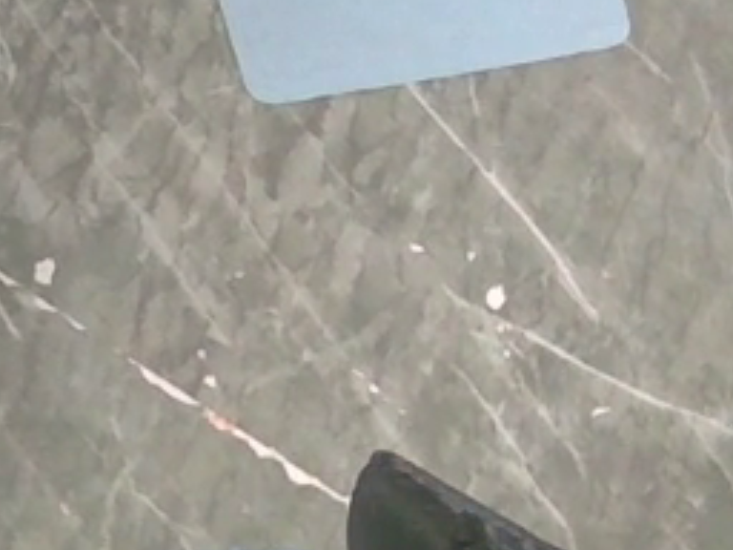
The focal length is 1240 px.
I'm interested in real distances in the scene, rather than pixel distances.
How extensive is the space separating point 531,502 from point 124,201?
153mm

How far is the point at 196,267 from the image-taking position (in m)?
0.39

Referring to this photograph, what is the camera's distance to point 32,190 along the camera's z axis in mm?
378

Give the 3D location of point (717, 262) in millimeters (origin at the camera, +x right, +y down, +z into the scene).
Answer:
(109, -3, 441)

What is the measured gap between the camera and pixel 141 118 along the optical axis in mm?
397

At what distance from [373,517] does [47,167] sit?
26.7cm

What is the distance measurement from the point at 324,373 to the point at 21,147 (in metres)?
0.12

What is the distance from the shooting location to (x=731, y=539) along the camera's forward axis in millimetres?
407

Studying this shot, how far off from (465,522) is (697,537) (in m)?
0.30

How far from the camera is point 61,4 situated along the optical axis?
403 mm

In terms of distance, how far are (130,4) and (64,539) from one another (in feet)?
0.59

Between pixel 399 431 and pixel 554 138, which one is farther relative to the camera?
pixel 554 138

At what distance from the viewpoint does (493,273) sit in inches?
16.35

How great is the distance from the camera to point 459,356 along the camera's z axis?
0.40 metres

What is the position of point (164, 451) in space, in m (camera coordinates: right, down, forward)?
(-0.059, 0.052, 0.361)

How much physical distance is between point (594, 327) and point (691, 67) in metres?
0.11

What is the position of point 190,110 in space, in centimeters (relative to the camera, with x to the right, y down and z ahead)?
(-5.7, -5.3, 40.4)

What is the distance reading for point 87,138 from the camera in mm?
389

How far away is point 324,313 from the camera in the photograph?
0.39 m

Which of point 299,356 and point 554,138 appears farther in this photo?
point 554,138
